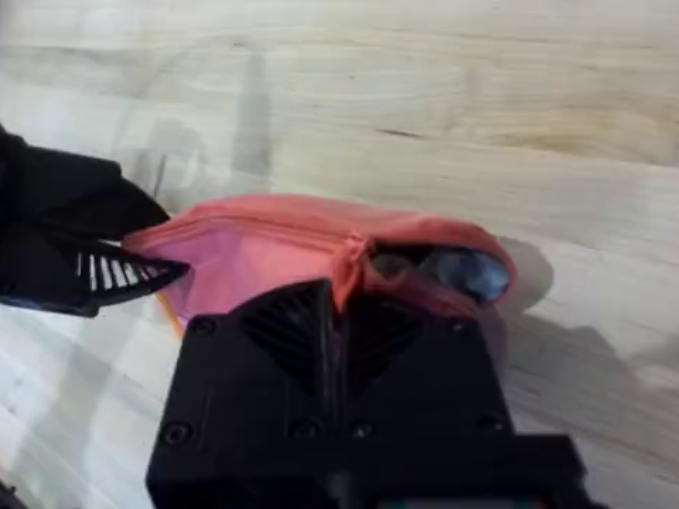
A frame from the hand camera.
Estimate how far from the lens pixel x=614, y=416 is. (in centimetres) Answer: 24.3
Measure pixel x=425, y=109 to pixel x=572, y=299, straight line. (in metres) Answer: 0.141
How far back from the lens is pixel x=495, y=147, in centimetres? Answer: 29.2
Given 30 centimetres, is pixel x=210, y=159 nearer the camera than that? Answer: no
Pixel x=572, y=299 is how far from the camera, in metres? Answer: 0.260
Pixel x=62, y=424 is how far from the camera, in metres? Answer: 0.448
